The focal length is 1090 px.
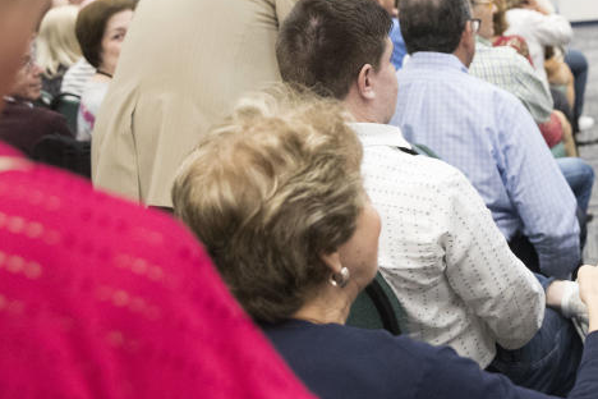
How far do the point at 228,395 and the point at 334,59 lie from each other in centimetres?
185

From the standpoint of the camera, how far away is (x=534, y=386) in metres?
2.33

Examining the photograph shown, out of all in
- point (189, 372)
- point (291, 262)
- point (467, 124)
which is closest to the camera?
point (189, 372)

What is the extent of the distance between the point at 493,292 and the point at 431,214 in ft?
0.72

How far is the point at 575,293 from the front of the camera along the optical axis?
8.29ft

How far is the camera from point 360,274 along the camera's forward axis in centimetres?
148

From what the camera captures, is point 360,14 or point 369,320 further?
point 360,14

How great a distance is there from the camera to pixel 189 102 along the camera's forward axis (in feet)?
8.64

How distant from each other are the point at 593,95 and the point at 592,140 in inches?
75.4

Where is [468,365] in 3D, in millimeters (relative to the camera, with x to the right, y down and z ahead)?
(204, 200, 1320)

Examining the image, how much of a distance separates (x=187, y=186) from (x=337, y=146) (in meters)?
0.20

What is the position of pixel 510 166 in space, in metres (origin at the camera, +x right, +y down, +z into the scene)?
(0.58, -0.09, 2.95)

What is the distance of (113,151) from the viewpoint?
2754mm

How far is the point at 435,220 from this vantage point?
2.03 meters

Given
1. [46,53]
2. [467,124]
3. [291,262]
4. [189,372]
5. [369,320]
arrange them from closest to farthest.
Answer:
[189,372] < [291,262] < [369,320] < [467,124] < [46,53]

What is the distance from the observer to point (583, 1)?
13.4m

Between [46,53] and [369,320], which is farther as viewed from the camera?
[46,53]

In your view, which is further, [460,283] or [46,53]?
[46,53]

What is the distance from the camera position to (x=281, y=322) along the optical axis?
141cm

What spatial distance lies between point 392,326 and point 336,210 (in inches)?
18.4

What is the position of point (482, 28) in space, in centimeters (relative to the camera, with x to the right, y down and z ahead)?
(82, -77, 485)

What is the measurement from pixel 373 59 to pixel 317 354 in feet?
3.98

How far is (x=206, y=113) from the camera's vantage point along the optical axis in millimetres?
2629
